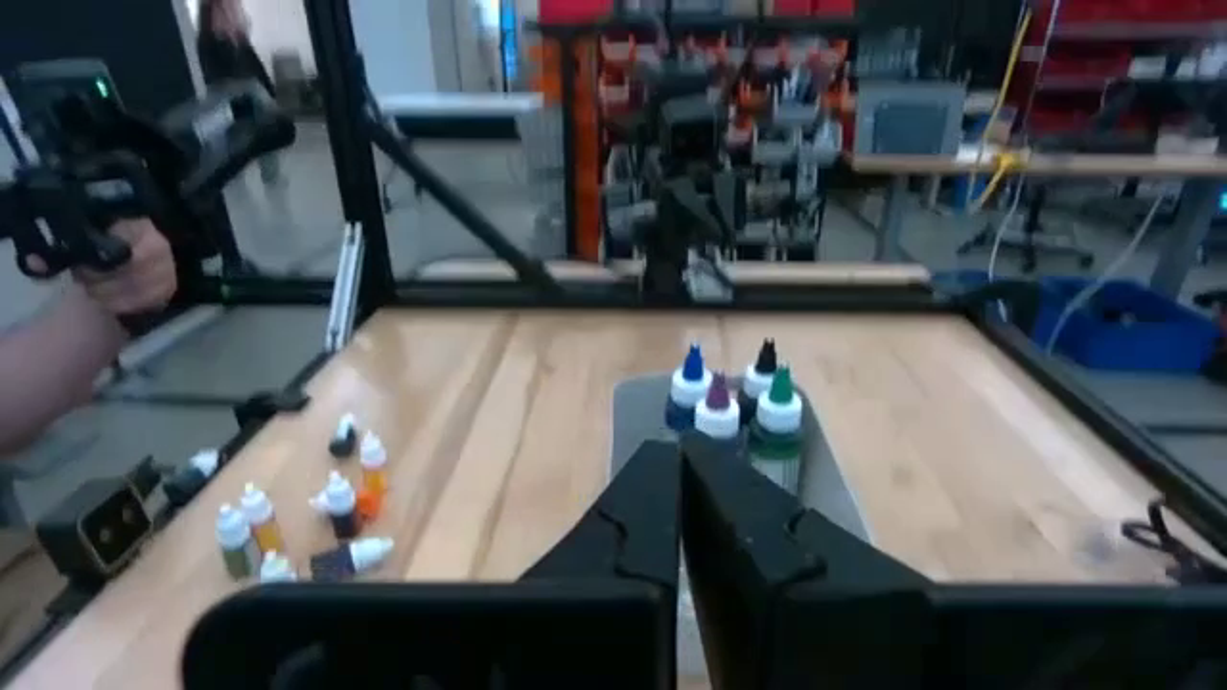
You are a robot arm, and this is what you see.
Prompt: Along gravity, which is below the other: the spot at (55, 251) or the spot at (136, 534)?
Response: the spot at (136, 534)

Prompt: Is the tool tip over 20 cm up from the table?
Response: yes

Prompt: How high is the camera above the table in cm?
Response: 31.2 cm

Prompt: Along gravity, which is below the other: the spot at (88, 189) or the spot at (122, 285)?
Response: the spot at (122, 285)

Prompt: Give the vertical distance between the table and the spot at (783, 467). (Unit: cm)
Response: 6.1 cm

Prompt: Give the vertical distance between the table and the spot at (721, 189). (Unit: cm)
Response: 18.1 cm

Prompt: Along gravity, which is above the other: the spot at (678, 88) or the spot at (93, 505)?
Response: the spot at (678, 88)

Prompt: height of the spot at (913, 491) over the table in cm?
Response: 0.0 cm

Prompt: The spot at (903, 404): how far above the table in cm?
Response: 0.0 cm

